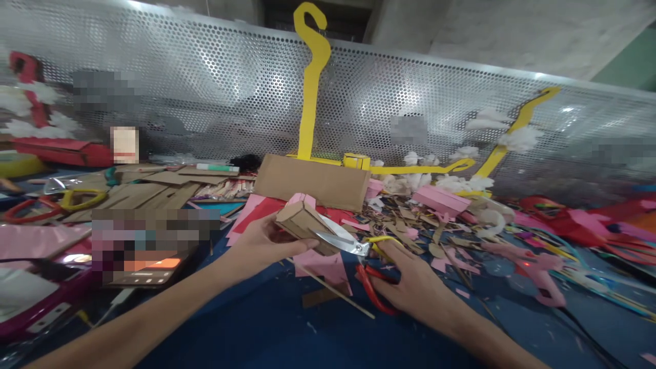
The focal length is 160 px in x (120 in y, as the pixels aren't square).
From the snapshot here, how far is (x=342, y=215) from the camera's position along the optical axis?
1.384ft

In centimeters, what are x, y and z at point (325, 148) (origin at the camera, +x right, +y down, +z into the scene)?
(1.6, -16.1, 54.6)

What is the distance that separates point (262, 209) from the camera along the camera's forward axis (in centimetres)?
40.4

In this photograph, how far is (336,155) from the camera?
0.558 m

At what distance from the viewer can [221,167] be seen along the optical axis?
1.705 ft

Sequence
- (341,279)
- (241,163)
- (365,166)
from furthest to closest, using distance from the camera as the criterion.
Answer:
(241,163)
(365,166)
(341,279)

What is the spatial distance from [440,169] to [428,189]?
0.417ft

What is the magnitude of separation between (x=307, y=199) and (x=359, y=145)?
0.306 meters

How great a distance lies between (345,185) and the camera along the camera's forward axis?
1.512 feet

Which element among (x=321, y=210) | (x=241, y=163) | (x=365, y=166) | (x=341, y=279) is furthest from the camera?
(x=241, y=163)

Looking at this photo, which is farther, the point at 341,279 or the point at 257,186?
the point at 257,186

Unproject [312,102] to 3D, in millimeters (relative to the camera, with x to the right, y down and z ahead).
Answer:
(-21, -273, 408)

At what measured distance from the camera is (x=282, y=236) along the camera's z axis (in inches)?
9.85

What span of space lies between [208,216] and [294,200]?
0.581 ft

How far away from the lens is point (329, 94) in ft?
1.488

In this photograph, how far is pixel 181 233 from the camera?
28.1cm

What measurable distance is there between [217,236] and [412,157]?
0.587 metres

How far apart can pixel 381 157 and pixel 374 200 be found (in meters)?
0.201

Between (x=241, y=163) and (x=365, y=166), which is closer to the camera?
(x=365, y=166)

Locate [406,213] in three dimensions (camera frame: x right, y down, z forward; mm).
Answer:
(241, 112, 454)

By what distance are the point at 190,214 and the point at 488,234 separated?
70.2 cm

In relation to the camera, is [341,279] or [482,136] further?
[482,136]

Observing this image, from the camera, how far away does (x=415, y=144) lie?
21.41 inches
